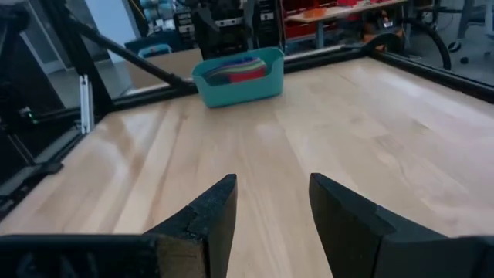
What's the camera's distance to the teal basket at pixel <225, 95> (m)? 0.514 metres
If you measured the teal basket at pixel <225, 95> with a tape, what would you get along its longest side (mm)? 177 millimetres
